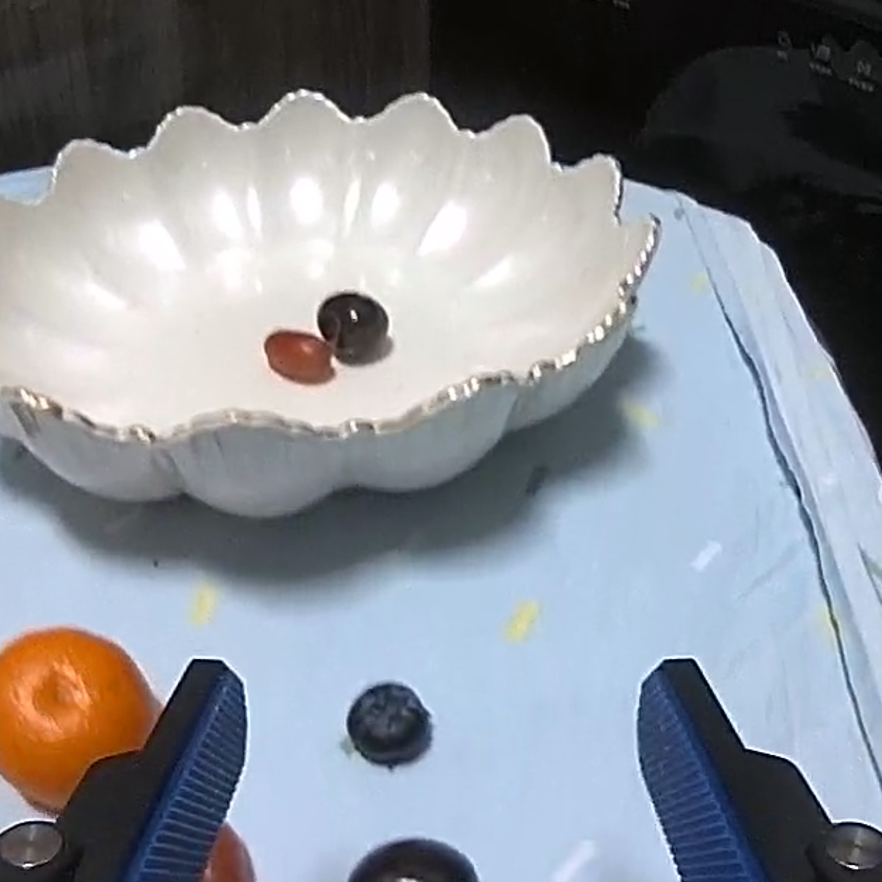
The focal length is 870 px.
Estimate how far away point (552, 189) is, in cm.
37.7
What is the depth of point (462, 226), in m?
0.405
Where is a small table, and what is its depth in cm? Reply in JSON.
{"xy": [853, 599], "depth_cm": 25.3}
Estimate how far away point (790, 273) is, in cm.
51.3
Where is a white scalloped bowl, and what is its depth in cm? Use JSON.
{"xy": [146, 258], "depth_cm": 40.0}
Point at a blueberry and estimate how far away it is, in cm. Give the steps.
Position in the image: (387, 720)
Opposite edges: (369, 687), (408, 764)
Apparent span = √((408 - 369)² + (764 - 687)²) = 86 px
True span ≈ 2.2 cm
Distance from the camera = focal length · true span / apparent span = 870 · 2.2 / 86 = 22.3 cm
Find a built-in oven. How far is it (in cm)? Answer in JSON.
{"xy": [826, 75], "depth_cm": 43.0}
